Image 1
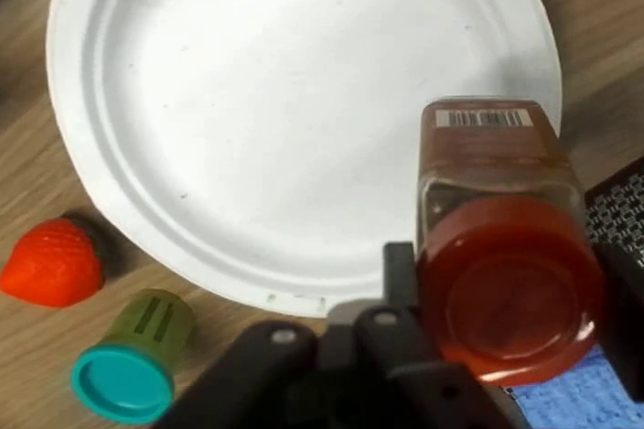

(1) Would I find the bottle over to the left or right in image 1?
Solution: Right.
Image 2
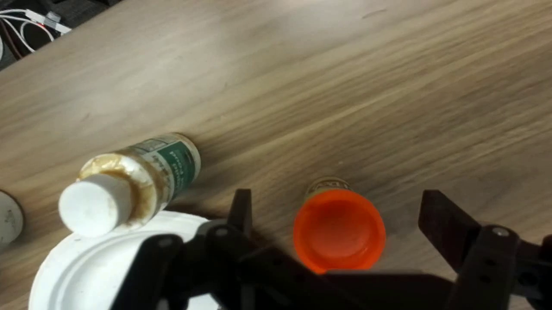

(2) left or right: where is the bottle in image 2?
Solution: Left.
